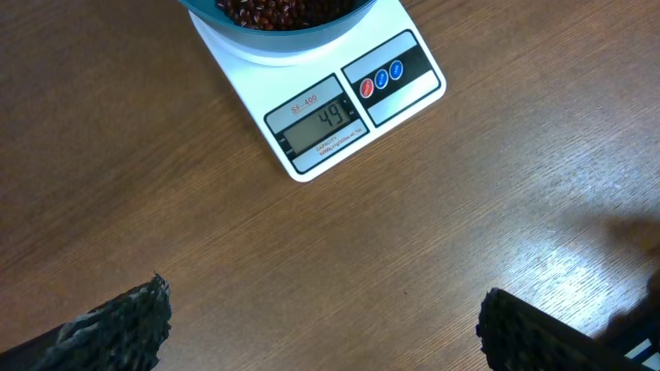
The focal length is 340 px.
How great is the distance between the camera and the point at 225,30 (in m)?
0.193

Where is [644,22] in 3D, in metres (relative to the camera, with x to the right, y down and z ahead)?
(0.291, -0.153, 0.309)

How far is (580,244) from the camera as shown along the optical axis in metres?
0.294

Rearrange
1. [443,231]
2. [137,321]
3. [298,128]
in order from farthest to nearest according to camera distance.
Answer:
[443,231], [298,128], [137,321]

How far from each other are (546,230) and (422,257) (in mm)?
114

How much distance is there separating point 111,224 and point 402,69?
27.2 centimetres

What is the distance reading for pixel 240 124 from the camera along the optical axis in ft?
0.934

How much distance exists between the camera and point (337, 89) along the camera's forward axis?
0.269 metres

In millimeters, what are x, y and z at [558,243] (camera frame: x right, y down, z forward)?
(201, 51, 293)

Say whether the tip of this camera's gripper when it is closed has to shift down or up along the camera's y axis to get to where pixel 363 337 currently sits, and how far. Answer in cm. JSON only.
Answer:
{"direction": "down", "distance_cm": 9.3}

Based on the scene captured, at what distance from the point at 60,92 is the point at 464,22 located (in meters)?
0.356

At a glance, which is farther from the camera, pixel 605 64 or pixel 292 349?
pixel 605 64

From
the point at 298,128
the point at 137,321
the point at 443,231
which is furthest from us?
the point at 443,231

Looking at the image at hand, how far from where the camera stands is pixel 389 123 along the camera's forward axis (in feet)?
0.906

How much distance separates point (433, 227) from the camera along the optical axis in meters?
0.288

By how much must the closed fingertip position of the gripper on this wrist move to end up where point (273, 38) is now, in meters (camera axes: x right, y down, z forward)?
(-0.032, -0.119, 0.097)

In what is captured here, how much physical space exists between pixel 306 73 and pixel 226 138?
8.7 centimetres

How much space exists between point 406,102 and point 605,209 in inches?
8.12

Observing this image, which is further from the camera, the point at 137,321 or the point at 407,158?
the point at 407,158

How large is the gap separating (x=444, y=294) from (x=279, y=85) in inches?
8.74

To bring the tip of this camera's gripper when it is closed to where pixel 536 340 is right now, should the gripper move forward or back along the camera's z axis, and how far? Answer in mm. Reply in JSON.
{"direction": "back", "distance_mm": 21}

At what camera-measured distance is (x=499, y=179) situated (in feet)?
0.964

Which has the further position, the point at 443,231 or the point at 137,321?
the point at 443,231

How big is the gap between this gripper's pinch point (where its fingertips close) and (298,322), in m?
0.201

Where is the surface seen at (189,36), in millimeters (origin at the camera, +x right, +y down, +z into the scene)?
(-122, -129, 287)

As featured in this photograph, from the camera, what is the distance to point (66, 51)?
28.1 cm

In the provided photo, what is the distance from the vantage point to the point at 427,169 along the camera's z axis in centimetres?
29.1
